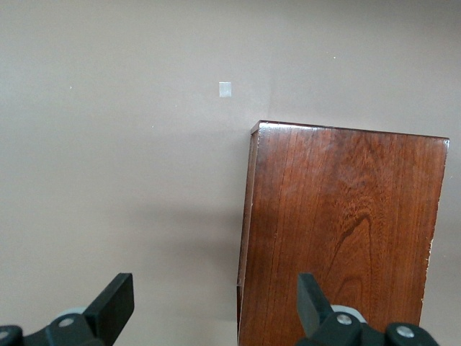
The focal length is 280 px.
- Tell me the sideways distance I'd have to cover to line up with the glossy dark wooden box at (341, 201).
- right: 15.8 centimeters
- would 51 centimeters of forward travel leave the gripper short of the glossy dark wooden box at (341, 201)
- no
